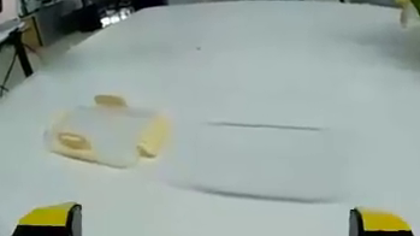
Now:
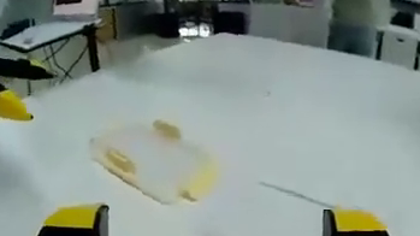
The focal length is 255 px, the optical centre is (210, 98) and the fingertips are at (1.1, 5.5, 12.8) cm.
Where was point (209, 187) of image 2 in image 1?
[164, 140]
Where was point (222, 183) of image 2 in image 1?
[175, 134]
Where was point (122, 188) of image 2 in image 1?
[83, 167]
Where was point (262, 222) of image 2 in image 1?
[225, 156]
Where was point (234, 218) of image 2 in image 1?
[196, 161]
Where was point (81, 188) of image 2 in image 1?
[45, 180]
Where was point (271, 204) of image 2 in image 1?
[228, 139]
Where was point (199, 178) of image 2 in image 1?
[153, 136]
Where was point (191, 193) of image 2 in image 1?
[149, 150]
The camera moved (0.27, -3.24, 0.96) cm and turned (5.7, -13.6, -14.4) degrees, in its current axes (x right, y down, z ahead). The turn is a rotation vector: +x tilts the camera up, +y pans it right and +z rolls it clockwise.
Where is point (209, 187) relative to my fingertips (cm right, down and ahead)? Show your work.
Match in image 1: (164, 140)
Lens distortion: too large to triangulate
Depth ≈ 30.3 cm
Right of the camera ≈ -0.1 cm
Down from the camera ≈ 11.1 cm
Offset = (right, down, depth) - fingertips = (-0.1, 11.1, 30.3) - (1.1, 5.5, 12.8) = (-1.2, 5.6, 17.5) cm
Between the fingers? no
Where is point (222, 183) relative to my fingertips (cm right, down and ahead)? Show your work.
Match in image 1: (175, 134)
Lens distortion: too large to triangulate
Depth ≈ 30.8 cm
Right of the camera ≈ 1.5 cm
Down from the camera ≈ 10.8 cm
Offset = (right, down, depth) - fingertips = (1.5, 10.8, 30.8) - (1.1, 5.5, 12.8) = (0.4, 5.3, 18.0) cm
Between the fingers? no
